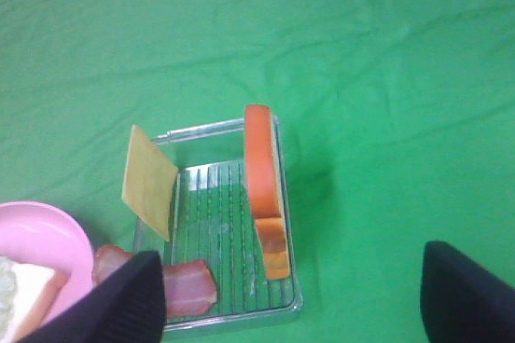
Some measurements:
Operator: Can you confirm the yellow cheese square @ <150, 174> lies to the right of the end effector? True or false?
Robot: false
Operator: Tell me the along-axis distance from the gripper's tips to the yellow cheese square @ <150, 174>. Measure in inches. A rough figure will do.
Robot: Roughly 12 inches.
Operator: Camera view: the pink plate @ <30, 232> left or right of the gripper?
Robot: The pink plate @ <30, 232>? left.
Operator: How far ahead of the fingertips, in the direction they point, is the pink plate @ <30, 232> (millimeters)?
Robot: About 306 millimeters, forward only.
